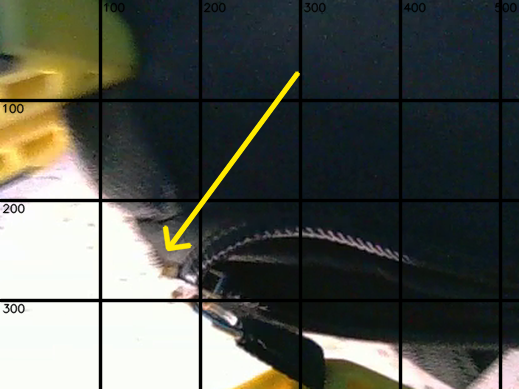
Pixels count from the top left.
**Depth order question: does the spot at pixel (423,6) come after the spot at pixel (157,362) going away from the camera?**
no

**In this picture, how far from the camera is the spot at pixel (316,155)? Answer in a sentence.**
The spot at pixel (316,155) sits about 149 millimetres away.

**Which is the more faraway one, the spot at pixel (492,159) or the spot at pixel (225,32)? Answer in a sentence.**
The farther one is the spot at pixel (225,32).

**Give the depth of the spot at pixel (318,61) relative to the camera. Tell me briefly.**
151 millimetres from the camera.

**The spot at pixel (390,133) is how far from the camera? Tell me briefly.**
Close to 144 millimetres.

